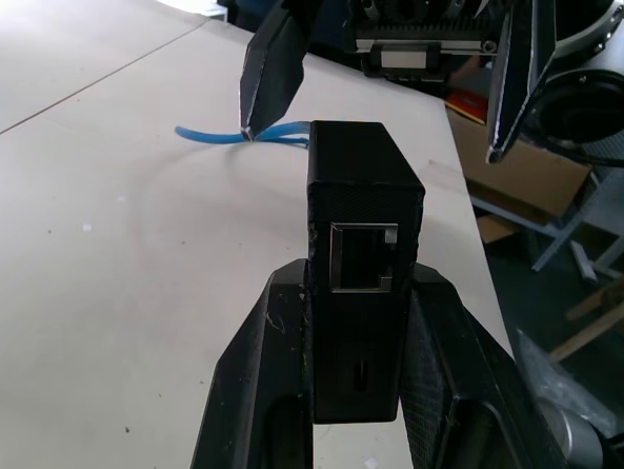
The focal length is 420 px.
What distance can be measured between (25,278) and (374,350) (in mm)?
210

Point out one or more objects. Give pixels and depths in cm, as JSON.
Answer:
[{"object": "empty port", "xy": [364, 255], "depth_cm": 7.8}]

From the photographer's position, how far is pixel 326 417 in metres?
0.089

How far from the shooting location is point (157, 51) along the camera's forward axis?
1.610ft

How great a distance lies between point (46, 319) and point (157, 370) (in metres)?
0.061

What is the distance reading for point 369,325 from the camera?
81 millimetres

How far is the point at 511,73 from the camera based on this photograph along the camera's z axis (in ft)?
0.352

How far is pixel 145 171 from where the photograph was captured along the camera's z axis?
0.311m

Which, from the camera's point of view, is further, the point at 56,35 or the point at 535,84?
the point at 56,35

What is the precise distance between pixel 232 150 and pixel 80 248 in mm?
167

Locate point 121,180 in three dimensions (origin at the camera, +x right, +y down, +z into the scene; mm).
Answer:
(-137, -39, 296)

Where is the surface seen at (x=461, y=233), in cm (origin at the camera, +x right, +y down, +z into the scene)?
(13.8, -0.1, 38.3)

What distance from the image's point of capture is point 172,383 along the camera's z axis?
19.8 cm

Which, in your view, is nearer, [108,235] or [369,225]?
[369,225]

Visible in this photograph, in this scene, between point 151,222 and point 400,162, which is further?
point 151,222

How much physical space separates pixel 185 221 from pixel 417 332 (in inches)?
9.26

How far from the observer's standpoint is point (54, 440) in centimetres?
16.6

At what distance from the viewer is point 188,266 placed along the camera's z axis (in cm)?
25.4
